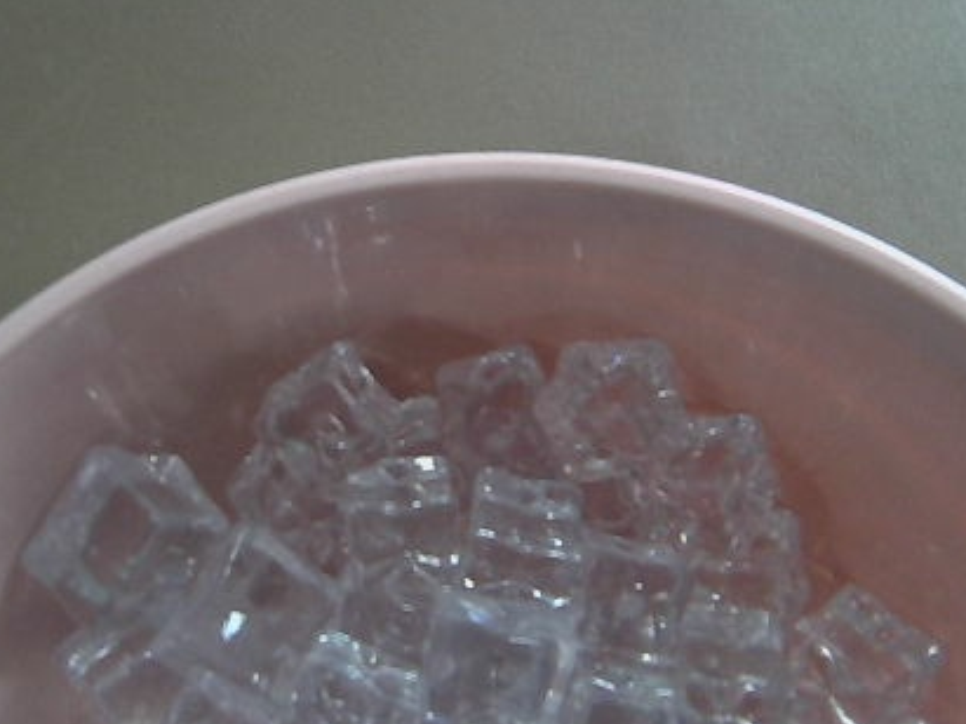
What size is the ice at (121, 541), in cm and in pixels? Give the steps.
Physical size ≈ 3.2 cm
Endpoints: (74, 614), (177, 459)
Apparent size = √((177 - 74)² + (614 - 459)²) = 186 px
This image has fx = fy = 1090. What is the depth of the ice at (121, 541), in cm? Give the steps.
Distance = focal length × physical size / apparent size = 1090 × 3.2 / 186 = 18.8 cm
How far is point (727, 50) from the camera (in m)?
0.237
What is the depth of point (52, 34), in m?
0.243
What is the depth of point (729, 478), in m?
0.190
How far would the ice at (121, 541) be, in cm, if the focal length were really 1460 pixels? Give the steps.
Distance = focal length × physical size / apparent size = 1460 × 3.2 / 186 = 25.1 cm
